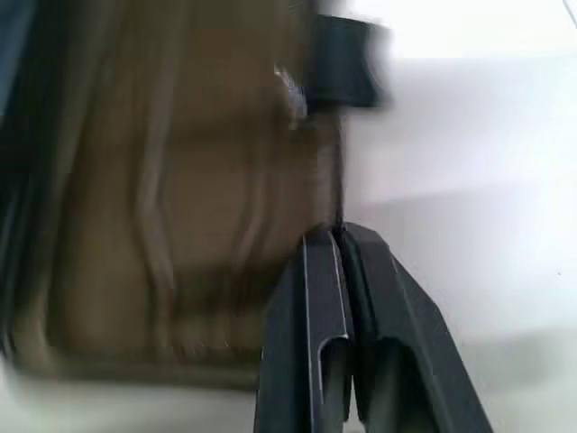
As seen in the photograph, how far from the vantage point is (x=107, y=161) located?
105mm

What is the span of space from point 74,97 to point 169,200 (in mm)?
46

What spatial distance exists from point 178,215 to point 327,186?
0.043 metres

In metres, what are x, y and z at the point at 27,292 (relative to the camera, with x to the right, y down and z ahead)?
(-0.068, 0.020, 0.093)

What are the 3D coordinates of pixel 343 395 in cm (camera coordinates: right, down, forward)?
(1.0, 3.1, 6.2)

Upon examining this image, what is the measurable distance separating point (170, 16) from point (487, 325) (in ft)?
0.461

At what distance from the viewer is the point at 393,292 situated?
0.065m

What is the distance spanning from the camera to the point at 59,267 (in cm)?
9.6

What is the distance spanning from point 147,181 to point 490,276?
0.108 m

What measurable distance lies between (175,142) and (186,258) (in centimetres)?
3.5

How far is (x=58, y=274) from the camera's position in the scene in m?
0.095

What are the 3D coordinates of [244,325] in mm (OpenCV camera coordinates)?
(-10, 28, 93)

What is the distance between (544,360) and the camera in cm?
10.4

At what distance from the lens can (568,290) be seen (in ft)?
0.367

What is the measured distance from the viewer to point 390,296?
2.54 inches

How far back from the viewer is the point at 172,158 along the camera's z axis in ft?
0.345

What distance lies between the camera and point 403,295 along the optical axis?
0.065 meters

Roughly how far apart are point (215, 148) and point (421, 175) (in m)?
0.066
